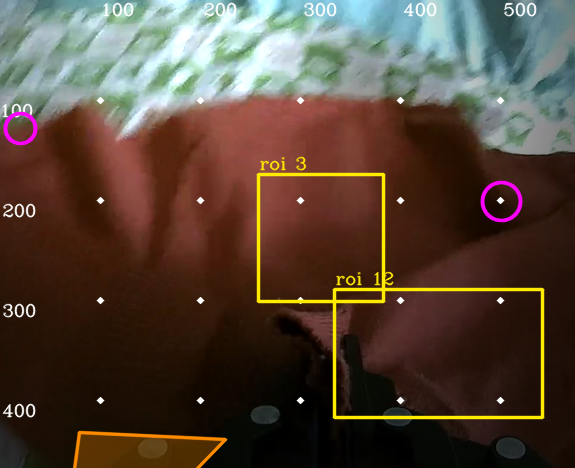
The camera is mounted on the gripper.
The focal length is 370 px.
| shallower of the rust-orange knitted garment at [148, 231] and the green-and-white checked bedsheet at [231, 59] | The rust-orange knitted garment. |
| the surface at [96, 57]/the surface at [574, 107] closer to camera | The surface at [96, 57]. |
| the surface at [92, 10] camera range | 31.0 cm. |
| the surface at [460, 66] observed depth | 37.5 cm. |
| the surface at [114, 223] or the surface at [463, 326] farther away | The surface at [114, 223]. |
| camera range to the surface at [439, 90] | 35.7 cm. |
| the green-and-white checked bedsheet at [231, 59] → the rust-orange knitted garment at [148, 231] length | 20.0 cm. |
